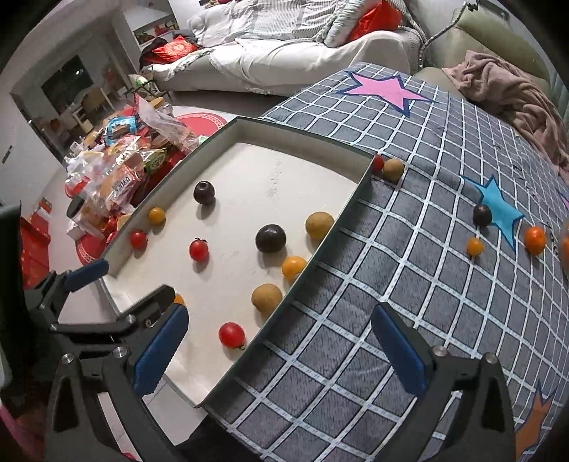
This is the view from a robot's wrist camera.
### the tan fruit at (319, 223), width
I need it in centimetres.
Close to 2.2 cm.

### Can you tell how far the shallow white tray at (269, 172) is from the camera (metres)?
Close to 0.257 m.

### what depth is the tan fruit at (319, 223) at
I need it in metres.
It's roughly 0.190 m from the lens.

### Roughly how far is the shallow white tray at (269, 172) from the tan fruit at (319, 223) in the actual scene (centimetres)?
I get 10.7 cm.

